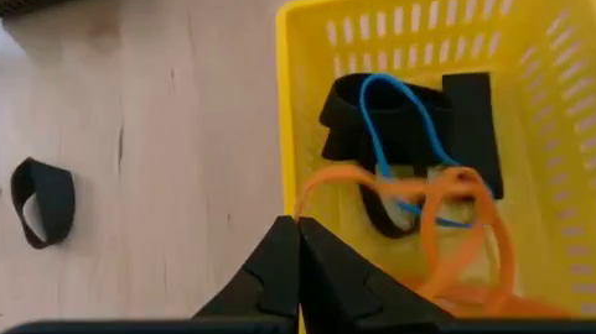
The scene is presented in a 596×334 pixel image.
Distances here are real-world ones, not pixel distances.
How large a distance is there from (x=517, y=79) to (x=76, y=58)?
25.8cm

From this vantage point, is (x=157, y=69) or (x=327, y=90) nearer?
(x=327, y=90)

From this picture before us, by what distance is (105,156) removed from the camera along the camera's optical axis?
232mm

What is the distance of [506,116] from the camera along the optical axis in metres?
0.191

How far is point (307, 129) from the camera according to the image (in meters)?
0.174

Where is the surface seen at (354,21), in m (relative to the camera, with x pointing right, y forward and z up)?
(0.024, 0.173, 0.062)

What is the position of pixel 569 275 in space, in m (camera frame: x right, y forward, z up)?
(0.105, 0.165, -0.042)

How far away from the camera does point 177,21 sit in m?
0.249

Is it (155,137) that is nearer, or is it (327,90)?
(327,90)

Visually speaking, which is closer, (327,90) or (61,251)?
(327,90)

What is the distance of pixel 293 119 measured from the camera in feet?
0.510

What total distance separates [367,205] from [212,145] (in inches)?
3.60

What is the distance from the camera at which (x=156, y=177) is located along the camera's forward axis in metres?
0.222

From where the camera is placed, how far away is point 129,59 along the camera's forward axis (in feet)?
0.815

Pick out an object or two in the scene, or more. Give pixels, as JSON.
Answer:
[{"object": "band", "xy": [351, 172]}]

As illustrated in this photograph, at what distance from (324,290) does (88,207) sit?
19.5 centimetres

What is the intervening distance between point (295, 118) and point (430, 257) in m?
0.081

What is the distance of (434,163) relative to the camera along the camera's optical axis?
174mm
